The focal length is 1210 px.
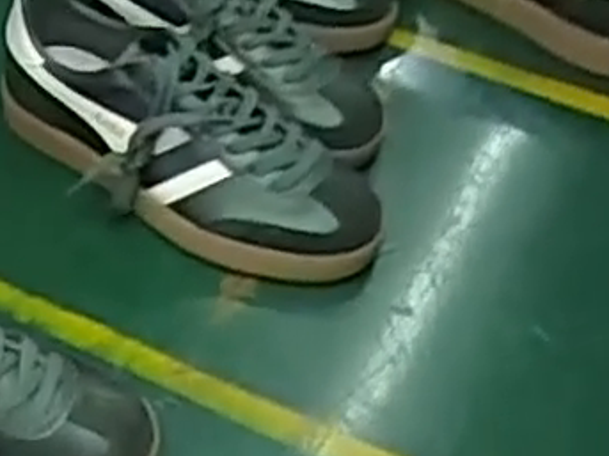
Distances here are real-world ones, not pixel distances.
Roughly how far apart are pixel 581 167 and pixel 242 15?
0.278 meters

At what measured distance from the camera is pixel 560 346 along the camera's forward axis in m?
0.769

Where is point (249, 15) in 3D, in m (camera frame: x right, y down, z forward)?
(-0.038, -0.142, 0.812)

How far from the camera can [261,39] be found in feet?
2.654

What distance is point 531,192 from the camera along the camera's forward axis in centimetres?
88.1

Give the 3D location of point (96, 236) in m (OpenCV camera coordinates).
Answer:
(-0.133, 0.006, 0.765)

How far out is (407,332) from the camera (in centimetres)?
78.1

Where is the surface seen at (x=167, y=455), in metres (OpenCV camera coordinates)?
(-0.072, 0.119, 0.628)

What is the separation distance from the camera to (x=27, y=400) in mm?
588

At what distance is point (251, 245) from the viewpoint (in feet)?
2.429

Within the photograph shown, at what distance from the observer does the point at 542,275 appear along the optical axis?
0.811m

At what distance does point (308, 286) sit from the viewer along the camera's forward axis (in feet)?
2.443

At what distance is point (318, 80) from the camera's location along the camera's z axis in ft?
2.648
